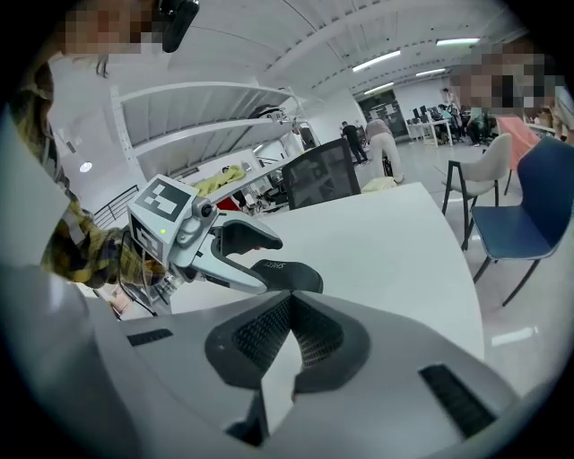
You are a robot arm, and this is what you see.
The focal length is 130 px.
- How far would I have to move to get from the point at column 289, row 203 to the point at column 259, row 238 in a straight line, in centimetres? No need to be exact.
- approx 76 cm
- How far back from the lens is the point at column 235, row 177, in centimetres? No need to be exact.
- It's about 84 cm away.
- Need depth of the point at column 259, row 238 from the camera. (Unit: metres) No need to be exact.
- About 0.21 m.
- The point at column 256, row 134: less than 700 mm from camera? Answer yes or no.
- no
